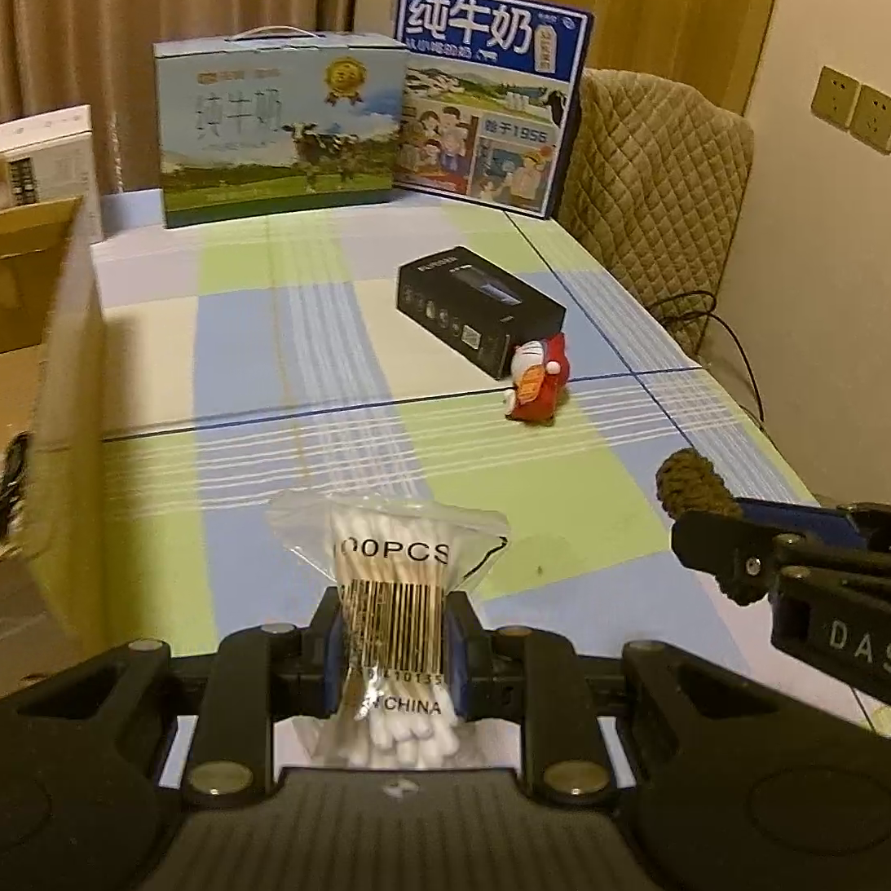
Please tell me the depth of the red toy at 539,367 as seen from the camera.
430 mm.
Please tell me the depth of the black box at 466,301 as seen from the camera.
476 mm.
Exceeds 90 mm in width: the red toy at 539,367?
No.
